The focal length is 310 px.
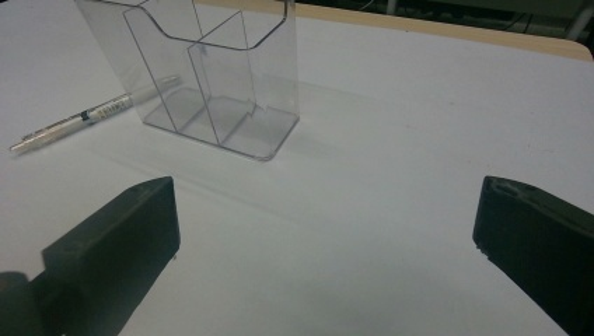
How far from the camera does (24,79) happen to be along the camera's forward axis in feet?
1.064

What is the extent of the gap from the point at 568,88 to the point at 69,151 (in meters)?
0.421

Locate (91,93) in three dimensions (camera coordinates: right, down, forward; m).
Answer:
(-0.203, -0.074, 0.299)

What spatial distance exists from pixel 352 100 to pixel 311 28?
15.1 cm

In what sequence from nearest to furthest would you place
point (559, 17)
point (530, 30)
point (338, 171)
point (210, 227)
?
point (210, 227) < point (338, 171) < point (559, 17) < point (530, 30)

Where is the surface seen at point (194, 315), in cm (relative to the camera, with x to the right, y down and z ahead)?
(-5.2, 7.6, 15.4)

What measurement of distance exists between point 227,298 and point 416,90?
0.753 feet

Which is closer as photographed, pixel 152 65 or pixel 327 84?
pixel 152 65

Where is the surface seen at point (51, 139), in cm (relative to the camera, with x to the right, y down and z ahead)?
(-20.0, -2.3, 24.6)

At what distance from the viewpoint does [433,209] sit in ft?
0.622

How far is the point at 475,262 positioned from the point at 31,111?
38.1cm

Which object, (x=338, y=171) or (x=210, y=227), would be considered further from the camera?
(x=338, y=171)

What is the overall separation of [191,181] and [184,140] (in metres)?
0.046

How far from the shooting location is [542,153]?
0.216 meters

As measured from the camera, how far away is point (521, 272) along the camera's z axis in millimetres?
72

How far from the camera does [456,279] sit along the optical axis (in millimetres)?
160

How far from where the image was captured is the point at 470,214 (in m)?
0.186

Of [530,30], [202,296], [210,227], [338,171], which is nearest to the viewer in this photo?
[202,296]

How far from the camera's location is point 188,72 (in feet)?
0.622

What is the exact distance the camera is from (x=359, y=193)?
20.1 centimetres

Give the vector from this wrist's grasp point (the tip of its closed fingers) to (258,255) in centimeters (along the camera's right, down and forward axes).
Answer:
(-3.1, 4.4, 6.3)

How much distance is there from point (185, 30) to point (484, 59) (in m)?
0.280

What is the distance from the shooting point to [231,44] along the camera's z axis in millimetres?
222

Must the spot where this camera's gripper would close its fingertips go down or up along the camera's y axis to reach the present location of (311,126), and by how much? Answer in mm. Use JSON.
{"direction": "up", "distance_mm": 40}

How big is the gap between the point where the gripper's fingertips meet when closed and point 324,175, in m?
0.100

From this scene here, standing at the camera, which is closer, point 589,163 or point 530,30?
point 589,163

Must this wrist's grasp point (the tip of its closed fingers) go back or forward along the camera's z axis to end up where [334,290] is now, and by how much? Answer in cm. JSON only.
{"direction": "forward", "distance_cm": 4.7}
